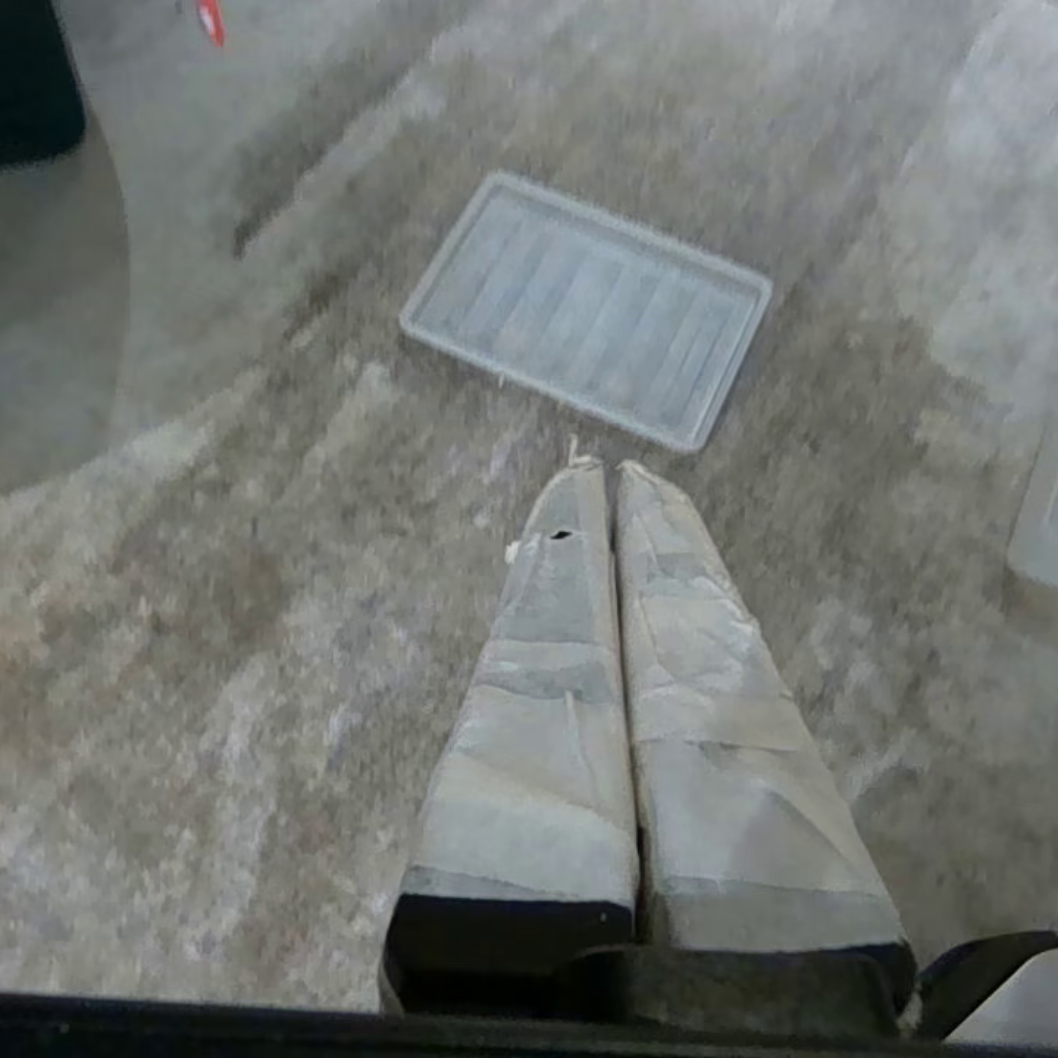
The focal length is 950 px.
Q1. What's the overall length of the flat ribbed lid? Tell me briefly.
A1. It's 10.8 inches long.

